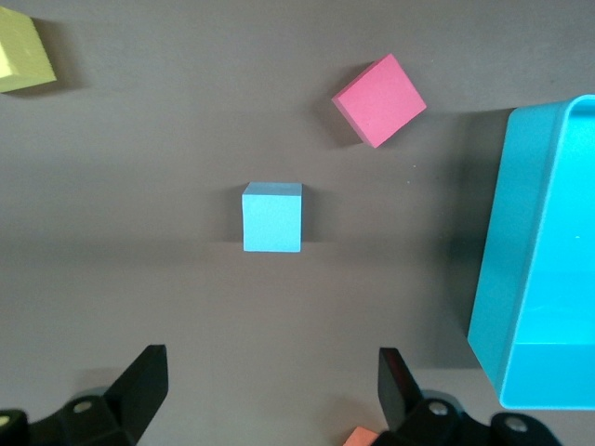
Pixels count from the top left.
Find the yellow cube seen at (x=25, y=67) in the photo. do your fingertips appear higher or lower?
Lower.
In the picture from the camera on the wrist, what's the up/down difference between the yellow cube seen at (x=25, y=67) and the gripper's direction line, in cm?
Up: 18.3 centimetres.
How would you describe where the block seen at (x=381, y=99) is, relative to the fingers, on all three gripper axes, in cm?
Right: 8.8 centimetres, up: 15.4 centimetres and forward: 18.5 centimetres.
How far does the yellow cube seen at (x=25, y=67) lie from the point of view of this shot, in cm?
About 32.4 centimetres.
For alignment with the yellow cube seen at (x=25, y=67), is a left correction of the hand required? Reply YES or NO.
YES.
